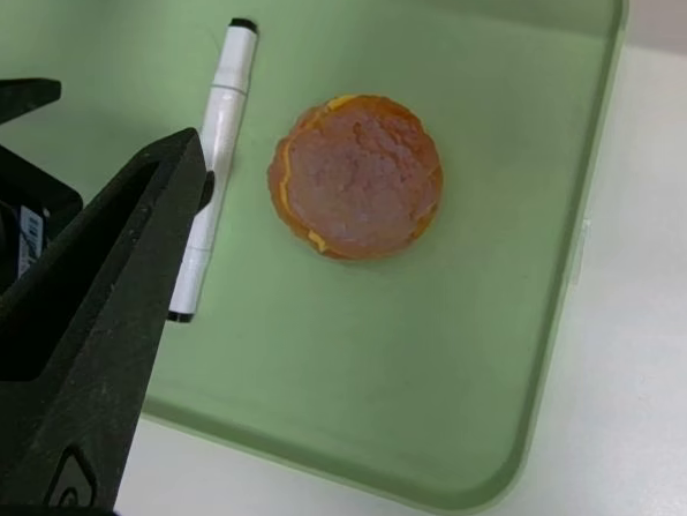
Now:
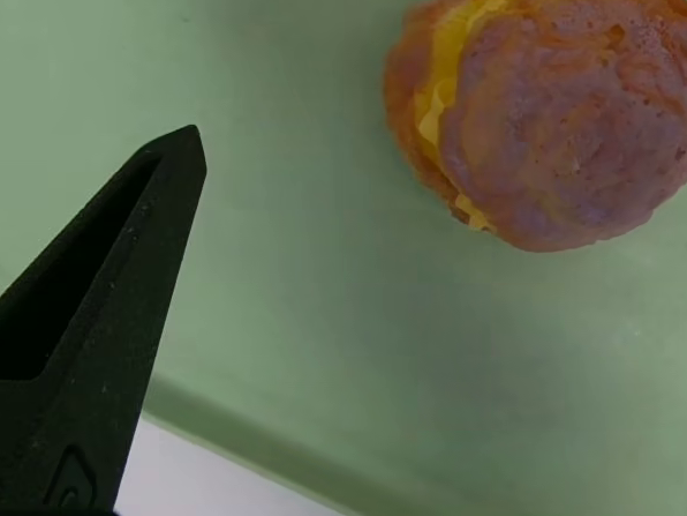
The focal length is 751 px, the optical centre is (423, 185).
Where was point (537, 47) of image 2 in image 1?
[320, 139]
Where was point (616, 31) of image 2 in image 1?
[356, 125]
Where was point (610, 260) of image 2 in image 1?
[421, 269]
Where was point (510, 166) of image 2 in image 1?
[317, 199]
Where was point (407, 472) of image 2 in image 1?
[324, 434]
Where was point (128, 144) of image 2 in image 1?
hidden
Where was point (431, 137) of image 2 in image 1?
[286, 201]
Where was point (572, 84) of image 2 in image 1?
[337, 152]
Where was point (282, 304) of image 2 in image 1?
[237, 337]
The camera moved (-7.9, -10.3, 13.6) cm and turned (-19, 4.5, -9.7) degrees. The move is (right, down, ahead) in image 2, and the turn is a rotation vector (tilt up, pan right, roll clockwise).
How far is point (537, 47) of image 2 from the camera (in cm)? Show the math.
Same point in image 1: (320, 139)
Lens distortion: small
Without the rotation = (320, 139) rotated by (19, -4.5, 9.7) degrees = (280, -152)
Shift in x = 280 - 537 = -257 px
Pixels from centre = 280 - 423 = -143 px
Depth = (focal length * move right - pixels from centre * move ahead) / shift = (751 * (-7.9) - (-143) * 13.6) / (-257) = (-5932.9 - (-1944.8)) / (-257) = -3988.1 / (-257) = 15.5 cm
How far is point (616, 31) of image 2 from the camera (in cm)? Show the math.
Same point in image 1: (356, 125)
Lens distortion: small
Without the rotation = (356, 125) rotated by (19, -4.5, 9.7) degrees = (322, -161)
Shift in x = 322 - 616 = -294 px
Pixels from centre = 322 - 423 = -101 px
Depth = (focal length * move right - pixels from centre * move ahead) / shift = (751 * (-7.9) - (-101) * 13.6) / (-294) = (-5932.9 - (-1373.6)) / (-294) = -4559.3 / (-294) = 15.5 cm
